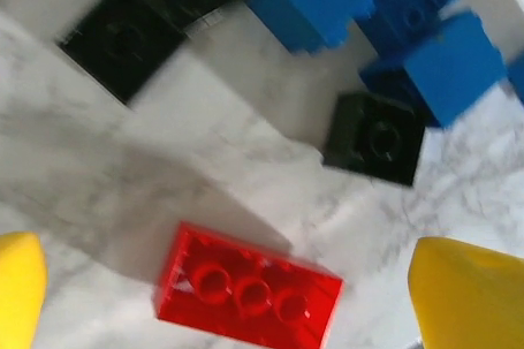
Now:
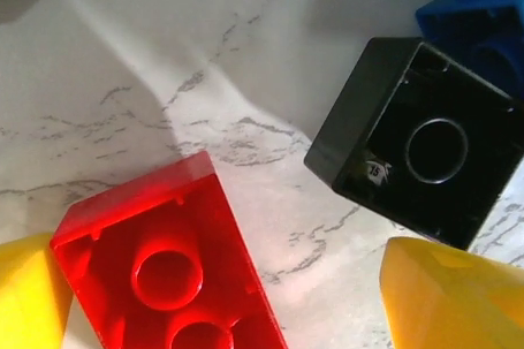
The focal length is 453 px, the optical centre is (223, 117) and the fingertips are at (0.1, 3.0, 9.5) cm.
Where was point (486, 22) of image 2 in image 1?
[393, 74]
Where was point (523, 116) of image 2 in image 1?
[419, 116]
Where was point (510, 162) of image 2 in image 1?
[419, 138]
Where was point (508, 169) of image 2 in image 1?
[419, 141]
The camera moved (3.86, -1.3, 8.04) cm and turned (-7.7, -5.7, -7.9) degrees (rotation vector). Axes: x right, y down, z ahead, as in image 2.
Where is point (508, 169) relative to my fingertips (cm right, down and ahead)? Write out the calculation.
Same point in image 1: (419, 141)
Lens distortion: small
Corrected for the turn = (419, 141) rotated by (7.7, 5.7, 7.9) degrees = (473, 111)
Parallax in y = 111 - 169 = -58 px
Pixels from centre = 111 - 117 = -6 px
Depth = (focal length * move down - pixels from centre * move ahead) / parallax = (453 * (-1.3) - (-6) * 8.04) / (-58) = (-588.9 - (-48.24)) / (-58) = -540.66 / (-58) = 9.3 cm
Right of the camera = (x - centre x) * depth / focal length = (508 - 223) * 9.3 / 453 = 5.9 cm
Down from the camera = (y - centre y) * depth / focal length = (169 - 117) * 9.3 / 453 = 1.1 cm
Offset = (right, down, depth) - fingertips = (5.9, 1.1, 9.3) - (0.1, 3.0, 9.5) = (5.8, -1.9, -0.2) cm
Is that point where the fingertips would close? no
